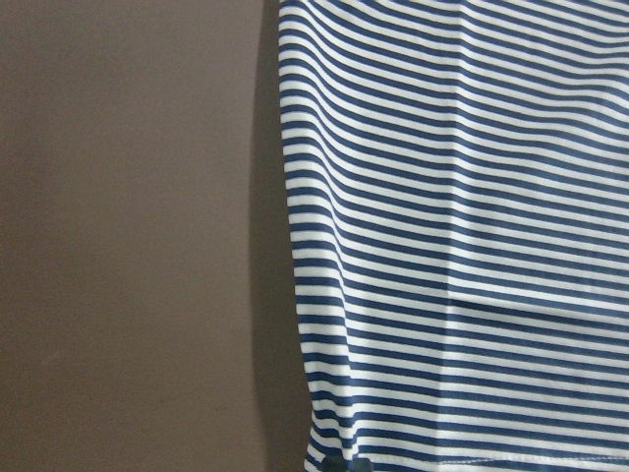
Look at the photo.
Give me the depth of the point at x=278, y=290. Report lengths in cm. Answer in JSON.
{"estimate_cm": 18.4}
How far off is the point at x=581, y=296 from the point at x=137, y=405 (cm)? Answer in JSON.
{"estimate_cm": 19.3}
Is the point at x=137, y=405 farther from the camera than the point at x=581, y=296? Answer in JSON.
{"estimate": false}
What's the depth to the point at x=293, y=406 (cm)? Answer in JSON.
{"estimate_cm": 18.1}
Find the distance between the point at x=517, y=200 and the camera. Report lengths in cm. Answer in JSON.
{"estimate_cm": 20.4}
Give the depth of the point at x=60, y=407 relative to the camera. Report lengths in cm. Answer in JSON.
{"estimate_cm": 16.8}
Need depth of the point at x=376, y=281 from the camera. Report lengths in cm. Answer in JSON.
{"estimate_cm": 19.1}
